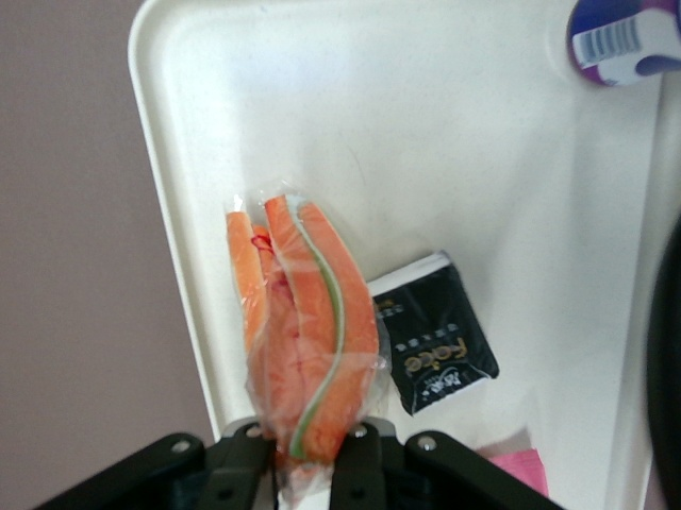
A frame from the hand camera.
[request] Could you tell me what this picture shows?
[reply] A black gripper is at a clear plastic bag of orange, reflective-looking strips over a white tray that also holds a black packet, a bit of something pink and part of a purple and white item.
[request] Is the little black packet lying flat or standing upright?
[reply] It is lying flat in the tray.
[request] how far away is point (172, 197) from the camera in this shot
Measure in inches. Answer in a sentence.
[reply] Along the camera's viewing axis, point (172, 197) is 7.8 inches out.
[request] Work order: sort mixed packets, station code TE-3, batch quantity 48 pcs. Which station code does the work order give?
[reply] Station code TE-3
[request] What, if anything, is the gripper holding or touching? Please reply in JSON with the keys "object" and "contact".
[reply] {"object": "clear plastic bag with orange contents", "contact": true}
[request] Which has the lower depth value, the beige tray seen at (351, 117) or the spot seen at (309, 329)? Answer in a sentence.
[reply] Of the beige tray seen at (351, 117) and the spot seen at (309, 329), the lower depth value goes to the spot seen at (309, 329).
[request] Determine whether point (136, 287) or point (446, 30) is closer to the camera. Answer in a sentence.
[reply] The nearer to the camera, of point (136, 287) and point (446, 30), is point (446, 30).
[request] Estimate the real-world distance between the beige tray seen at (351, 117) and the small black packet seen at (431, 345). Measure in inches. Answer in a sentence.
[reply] In the real scene, the beige tray seen at (351, 117) and the small black packet seen at (431, 345) are separated by 4.5 inches, point to point.
